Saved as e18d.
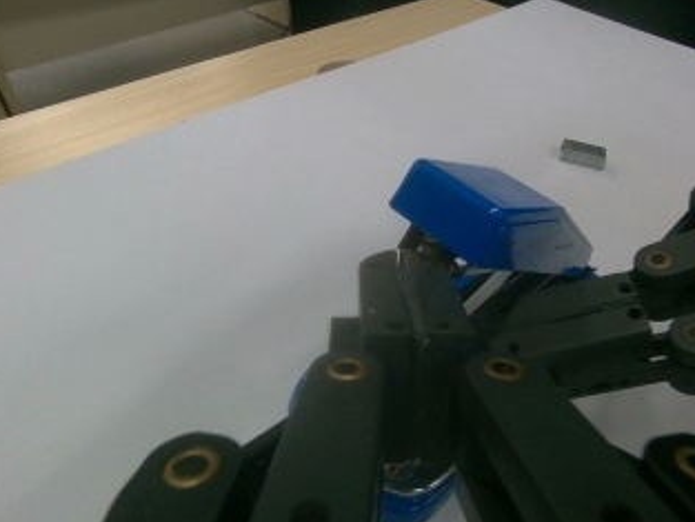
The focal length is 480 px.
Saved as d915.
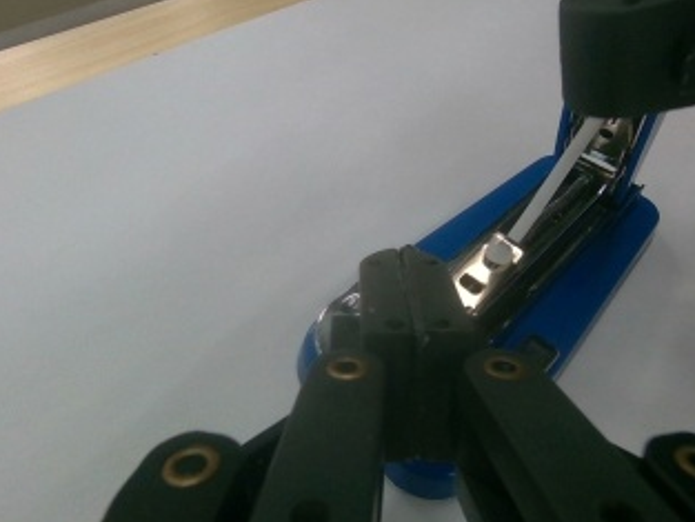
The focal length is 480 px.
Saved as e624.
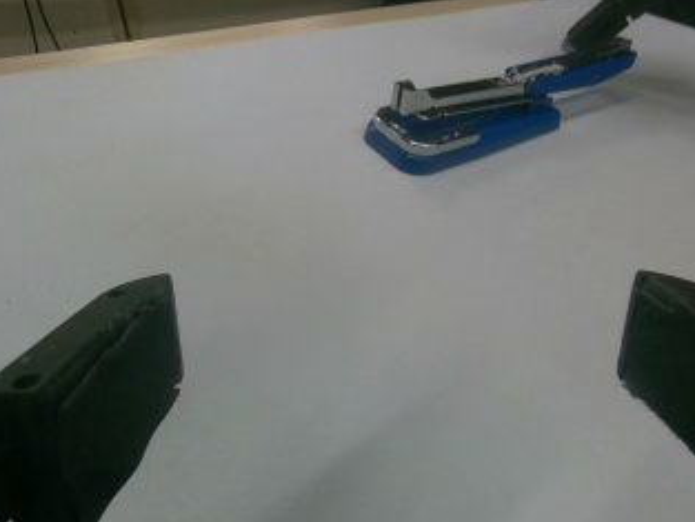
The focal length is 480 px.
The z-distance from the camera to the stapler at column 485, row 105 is 29.1 cm.
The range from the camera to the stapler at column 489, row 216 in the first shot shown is 9.7 cm.
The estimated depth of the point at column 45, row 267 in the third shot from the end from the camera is 19.6 cm.
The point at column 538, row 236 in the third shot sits 24.0 cm from the camera.
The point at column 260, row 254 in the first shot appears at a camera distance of 21.0 cm.
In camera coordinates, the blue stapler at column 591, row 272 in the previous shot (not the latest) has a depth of 14.8 cm.
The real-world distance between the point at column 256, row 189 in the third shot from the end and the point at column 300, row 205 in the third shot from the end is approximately 2.5 cm.
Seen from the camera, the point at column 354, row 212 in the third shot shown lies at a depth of 24.4 cm.
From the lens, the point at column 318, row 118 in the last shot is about 31.6 cm away.
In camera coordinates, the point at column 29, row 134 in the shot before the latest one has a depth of 19.8 cm.
